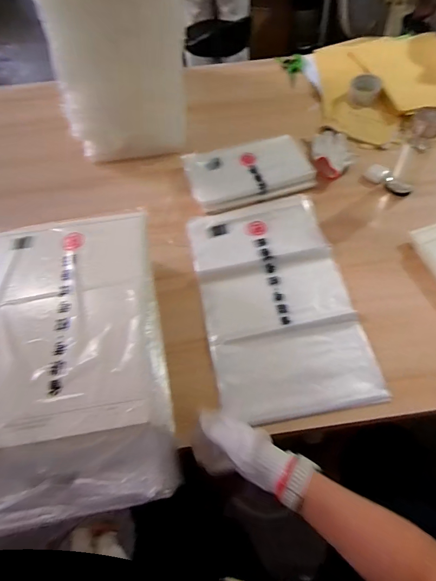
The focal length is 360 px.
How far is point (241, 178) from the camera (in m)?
0.913
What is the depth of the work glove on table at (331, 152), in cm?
95.1
